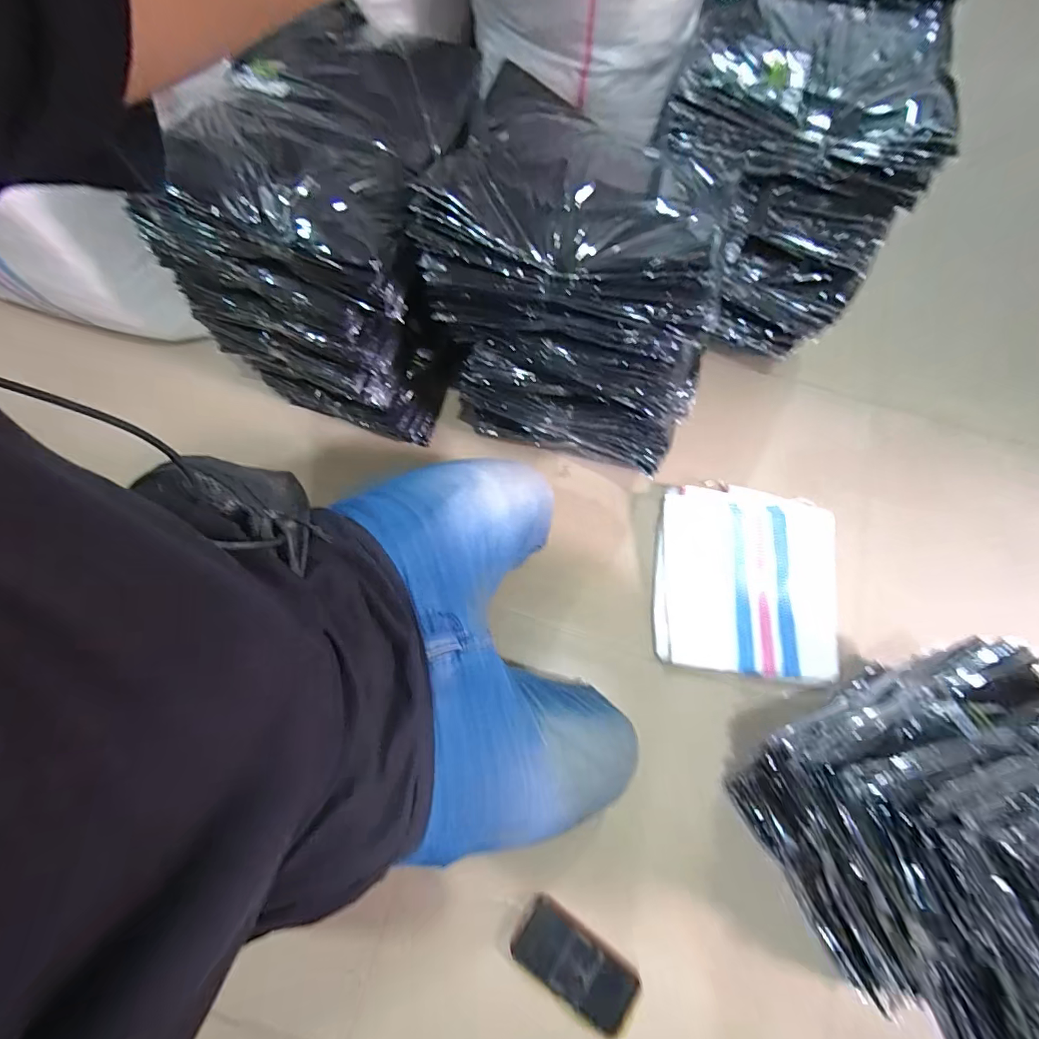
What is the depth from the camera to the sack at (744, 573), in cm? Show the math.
Edges: (744, 488), (744, 675)
True span across the line of sight ~ 32.2 cm
Span in the image = 675 - 488 = 187 px
Focal length ~ 460 px
Distance = focal length * true span / span in the image = 460 * 32.2 / 187 = 79.2 cm
